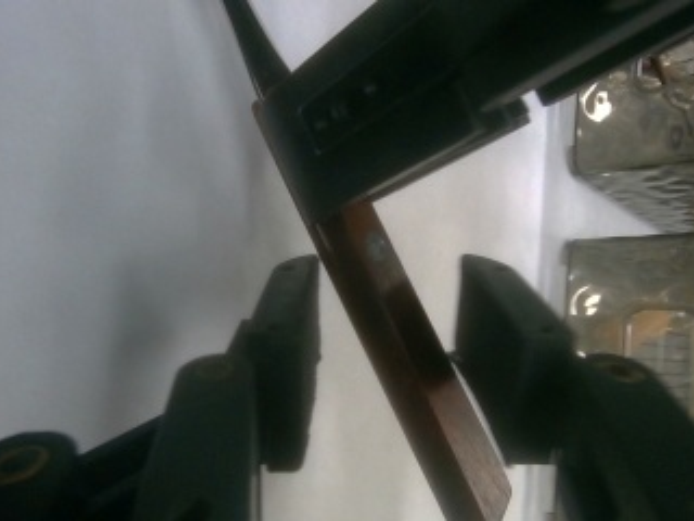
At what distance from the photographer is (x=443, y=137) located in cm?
6.9

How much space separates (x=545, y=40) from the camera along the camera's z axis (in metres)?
0.06

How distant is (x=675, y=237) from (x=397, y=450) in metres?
0.16

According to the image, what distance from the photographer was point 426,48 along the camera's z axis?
0.07 metres

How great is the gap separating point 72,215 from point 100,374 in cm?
3.3

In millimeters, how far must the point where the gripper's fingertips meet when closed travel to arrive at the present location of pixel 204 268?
43

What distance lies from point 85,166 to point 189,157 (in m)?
0.02

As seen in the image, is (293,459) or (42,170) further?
(42,170)

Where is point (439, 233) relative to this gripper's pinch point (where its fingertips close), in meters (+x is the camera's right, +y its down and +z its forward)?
(0.025, -0.017, 0.061)

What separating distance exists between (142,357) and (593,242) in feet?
0.70

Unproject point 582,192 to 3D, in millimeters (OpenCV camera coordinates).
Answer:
(129, -38, 258)

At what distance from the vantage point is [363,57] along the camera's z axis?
0.07 m

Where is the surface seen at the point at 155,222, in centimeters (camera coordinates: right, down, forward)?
(-4.3, -0.9, 10.5)

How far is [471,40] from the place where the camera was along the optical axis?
62mm

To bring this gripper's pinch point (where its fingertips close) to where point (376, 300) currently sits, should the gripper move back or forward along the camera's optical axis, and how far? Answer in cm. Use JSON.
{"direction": "back", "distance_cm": 1.9}

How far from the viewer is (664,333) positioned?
0.20 m

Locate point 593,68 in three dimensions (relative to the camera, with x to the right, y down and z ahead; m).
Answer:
(0.042, -0.032, 0.079)

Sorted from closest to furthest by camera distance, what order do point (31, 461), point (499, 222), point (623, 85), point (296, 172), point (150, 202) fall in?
1. point (31, 461)
2. point (296, 172)
3. point (150, 202)
4. point (499, 222)
5. point (623, 85)

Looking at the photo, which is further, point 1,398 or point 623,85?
point 623,85

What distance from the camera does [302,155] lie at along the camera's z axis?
8.2 centimetres

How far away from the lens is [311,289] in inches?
3.42

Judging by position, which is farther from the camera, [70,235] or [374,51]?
[70,235]

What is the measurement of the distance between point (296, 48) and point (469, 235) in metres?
0.10

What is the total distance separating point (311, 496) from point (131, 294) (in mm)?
77

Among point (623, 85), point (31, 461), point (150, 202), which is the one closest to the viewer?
point (31, 461)

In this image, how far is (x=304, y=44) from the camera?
133 millimetres

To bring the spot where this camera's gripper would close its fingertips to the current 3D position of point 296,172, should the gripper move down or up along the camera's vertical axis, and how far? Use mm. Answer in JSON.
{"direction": "up", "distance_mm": 22}
